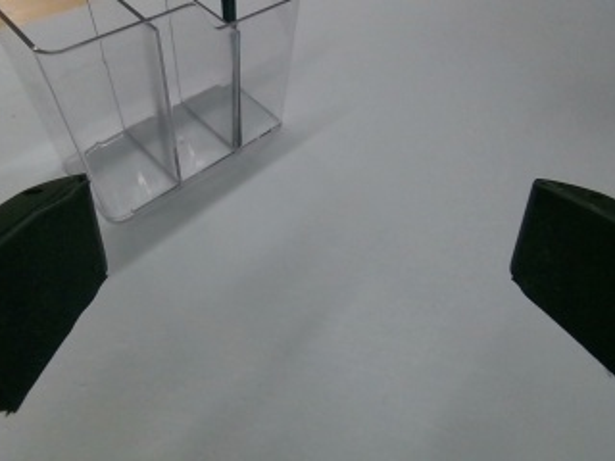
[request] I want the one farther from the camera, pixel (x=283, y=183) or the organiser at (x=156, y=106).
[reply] My answer is pixel (x=283, y=183).
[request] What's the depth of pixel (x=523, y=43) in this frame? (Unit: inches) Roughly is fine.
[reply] The depth is 15 in.
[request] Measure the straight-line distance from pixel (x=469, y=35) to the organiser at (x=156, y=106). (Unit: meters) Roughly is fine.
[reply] It's about 0.30 m.
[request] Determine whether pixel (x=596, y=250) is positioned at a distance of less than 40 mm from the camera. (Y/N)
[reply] N
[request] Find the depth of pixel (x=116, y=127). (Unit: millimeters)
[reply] About 172 mm.
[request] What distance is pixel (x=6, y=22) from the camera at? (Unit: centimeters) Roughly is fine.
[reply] Pixel (x=6, y=22) sits about 14 cm away.
